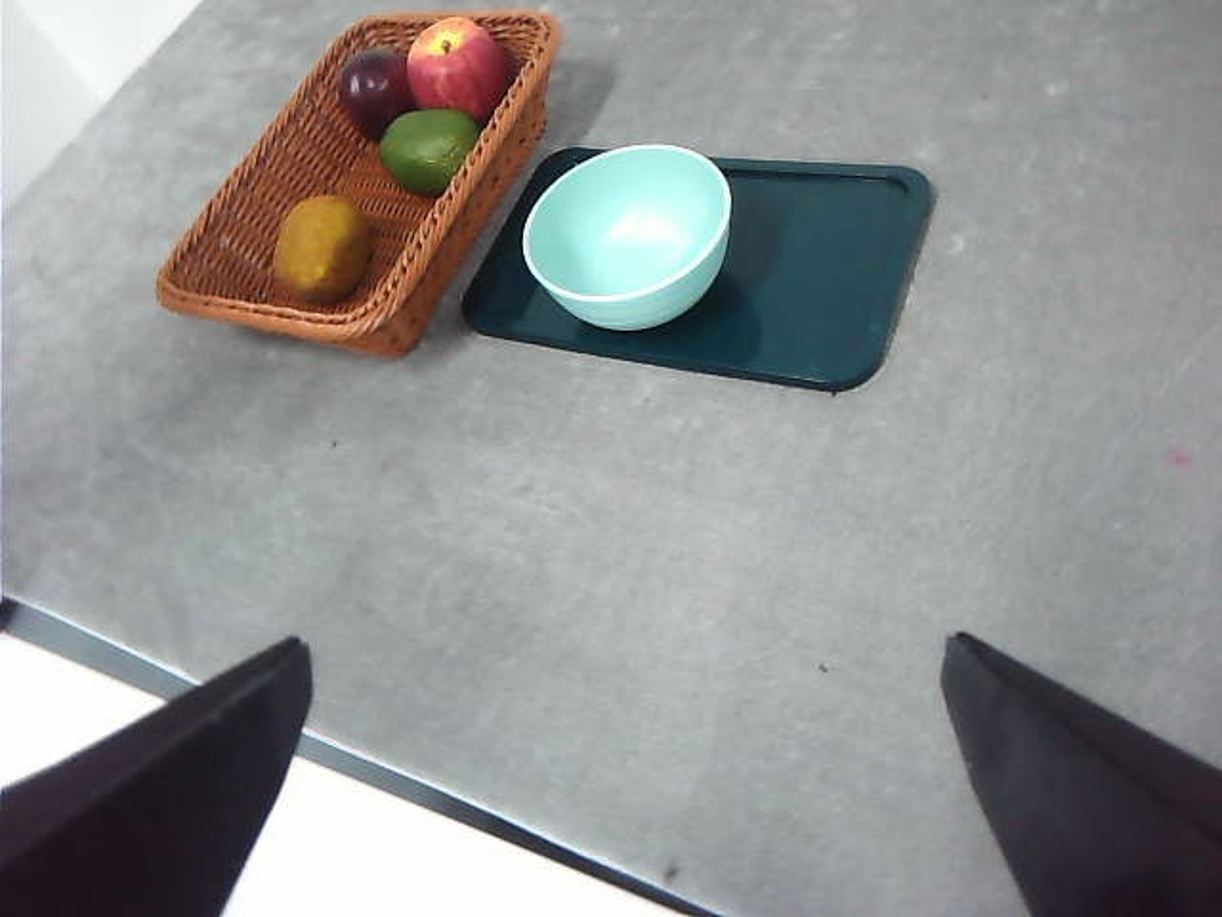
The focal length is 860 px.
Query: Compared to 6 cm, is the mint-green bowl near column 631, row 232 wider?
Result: yes
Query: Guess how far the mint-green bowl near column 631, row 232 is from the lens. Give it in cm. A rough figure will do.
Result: 53 cm
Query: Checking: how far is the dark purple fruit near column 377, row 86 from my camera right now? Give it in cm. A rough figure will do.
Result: 61 cm
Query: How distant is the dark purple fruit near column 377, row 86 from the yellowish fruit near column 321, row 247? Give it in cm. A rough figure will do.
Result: 14 cm
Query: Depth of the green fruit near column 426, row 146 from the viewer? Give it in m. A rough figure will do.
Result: 0.57 m
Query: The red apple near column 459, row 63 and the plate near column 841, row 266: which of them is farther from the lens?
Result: the red apple
